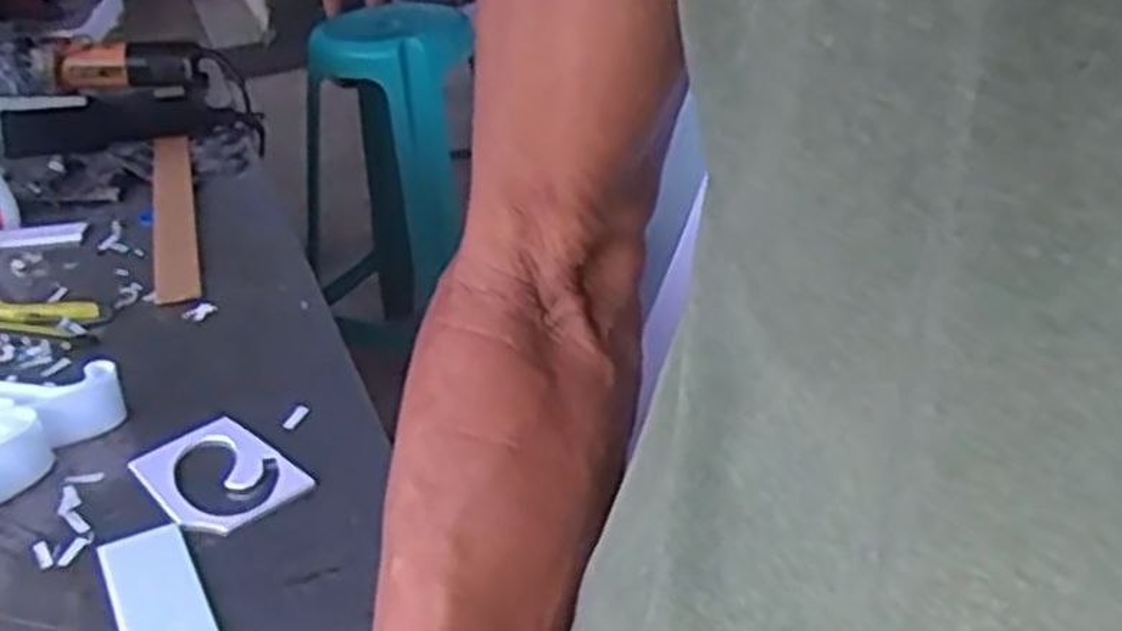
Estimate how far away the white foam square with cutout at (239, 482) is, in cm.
74.1
